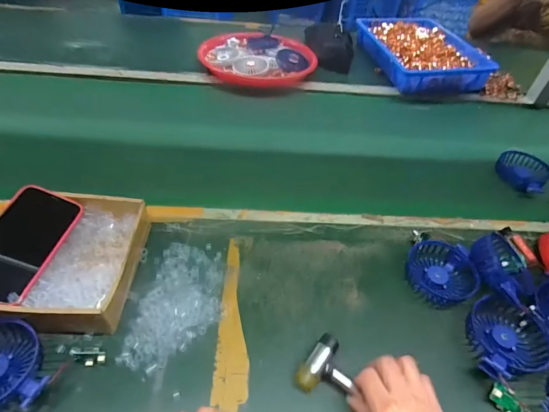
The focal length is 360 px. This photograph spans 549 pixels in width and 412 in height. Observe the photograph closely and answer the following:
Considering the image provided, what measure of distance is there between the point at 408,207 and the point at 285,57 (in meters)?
0.469

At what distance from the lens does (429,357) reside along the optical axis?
415 mm

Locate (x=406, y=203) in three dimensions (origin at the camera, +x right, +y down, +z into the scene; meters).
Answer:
(0.252, -0.004, 0.680)

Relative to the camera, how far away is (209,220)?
0.533 m

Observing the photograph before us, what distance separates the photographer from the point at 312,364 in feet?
1.244

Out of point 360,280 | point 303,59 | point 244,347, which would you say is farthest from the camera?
point 303,59

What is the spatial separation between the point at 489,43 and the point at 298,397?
142.0 centimetres

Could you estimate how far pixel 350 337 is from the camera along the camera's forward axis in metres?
0.429

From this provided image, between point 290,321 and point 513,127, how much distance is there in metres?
0.810

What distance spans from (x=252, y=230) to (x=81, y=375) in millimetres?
267

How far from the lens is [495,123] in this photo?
2.938 feet

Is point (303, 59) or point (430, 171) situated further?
point (303, 59)

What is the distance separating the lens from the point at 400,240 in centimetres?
52.5

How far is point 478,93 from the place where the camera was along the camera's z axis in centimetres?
86.9

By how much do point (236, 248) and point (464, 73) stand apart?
70.6cm

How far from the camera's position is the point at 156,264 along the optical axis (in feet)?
1.545

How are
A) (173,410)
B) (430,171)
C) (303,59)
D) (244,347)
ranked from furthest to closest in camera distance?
1. (303,59)
2. (430,171)
3. (244,347)
4. (173,410)

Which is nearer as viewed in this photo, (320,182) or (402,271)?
(402,271)

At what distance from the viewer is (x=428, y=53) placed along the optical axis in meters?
0.897

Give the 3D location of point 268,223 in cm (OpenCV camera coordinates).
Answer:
(-0.9, 2.6, 53.3)

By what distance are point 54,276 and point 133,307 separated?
0.098 meters

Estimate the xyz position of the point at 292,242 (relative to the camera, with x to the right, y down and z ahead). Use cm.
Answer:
(2.7, 5.3, 51.0)

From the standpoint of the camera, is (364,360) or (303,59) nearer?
(364,360)
